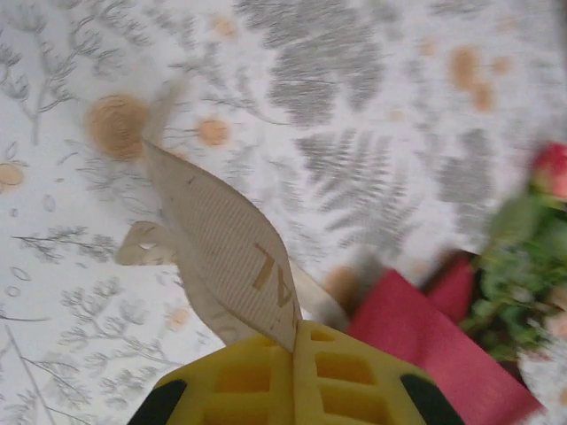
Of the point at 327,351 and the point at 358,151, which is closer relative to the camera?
the point at 327,351

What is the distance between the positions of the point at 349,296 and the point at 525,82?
300mm

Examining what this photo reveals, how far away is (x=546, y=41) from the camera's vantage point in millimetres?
369

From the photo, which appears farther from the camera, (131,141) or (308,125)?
(308,125)

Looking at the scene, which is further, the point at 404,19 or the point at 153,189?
the point at 404,19

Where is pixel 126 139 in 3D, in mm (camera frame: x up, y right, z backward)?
(46, -99, -212)

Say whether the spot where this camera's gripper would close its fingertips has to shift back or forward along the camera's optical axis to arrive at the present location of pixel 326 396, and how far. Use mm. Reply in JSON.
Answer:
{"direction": "back", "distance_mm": 35}

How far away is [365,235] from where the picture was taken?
315mm

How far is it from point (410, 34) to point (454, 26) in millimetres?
53

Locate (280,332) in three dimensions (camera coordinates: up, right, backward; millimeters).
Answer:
(-29, -1, -83)

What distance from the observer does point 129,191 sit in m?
0.220

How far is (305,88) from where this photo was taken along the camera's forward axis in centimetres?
25.8

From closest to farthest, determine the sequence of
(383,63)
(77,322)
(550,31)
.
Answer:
1. (77,322)
2. (383,63)
3. (550,31)

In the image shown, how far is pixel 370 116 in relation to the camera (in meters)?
0.289

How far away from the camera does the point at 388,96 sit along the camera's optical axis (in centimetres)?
29.3

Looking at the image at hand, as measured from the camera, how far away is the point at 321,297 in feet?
1.007

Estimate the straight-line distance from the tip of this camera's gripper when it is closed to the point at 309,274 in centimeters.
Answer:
20.4

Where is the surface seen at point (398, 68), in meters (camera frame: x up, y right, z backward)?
(0.123, 0.095, -0.291)

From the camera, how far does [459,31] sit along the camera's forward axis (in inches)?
12.32

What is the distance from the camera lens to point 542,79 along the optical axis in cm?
38.0

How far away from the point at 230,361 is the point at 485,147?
0.380 metres

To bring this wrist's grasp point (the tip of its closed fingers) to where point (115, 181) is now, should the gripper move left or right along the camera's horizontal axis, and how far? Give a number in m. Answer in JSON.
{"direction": "left", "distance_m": 0.109}

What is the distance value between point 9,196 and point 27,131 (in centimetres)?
3.8

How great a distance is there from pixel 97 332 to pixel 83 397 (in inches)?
1.92

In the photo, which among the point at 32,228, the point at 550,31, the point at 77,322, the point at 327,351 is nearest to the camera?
the point at 327,351

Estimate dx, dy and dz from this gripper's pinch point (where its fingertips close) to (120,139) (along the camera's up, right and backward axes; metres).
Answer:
(0.080, -0.104, -0.117)

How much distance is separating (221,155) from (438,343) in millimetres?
235
